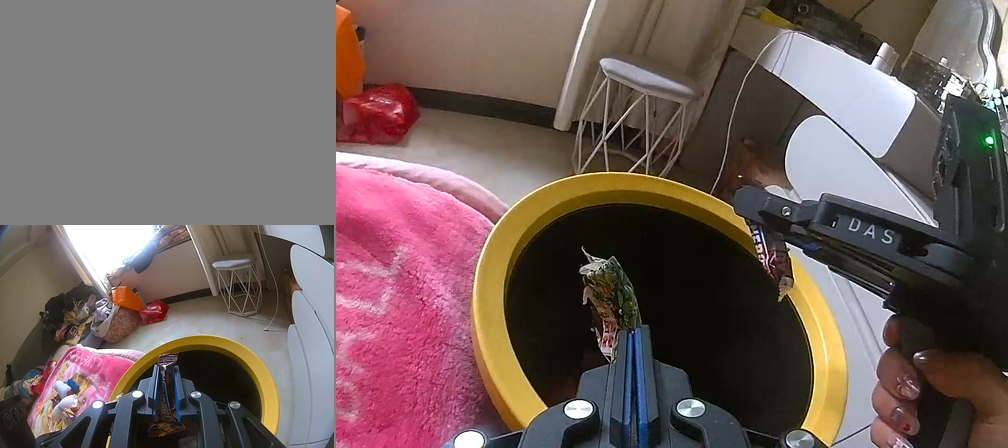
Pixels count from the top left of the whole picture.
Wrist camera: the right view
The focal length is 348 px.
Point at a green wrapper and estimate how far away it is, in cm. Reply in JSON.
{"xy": [610, 294], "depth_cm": 14.6}
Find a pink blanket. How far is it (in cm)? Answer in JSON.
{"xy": [347, 294], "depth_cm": 16.1}
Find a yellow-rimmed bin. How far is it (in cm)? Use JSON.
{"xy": [493, 294], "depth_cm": 17.4}
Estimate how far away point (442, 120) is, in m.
1.21
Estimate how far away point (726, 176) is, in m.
1.22
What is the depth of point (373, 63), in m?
1.01
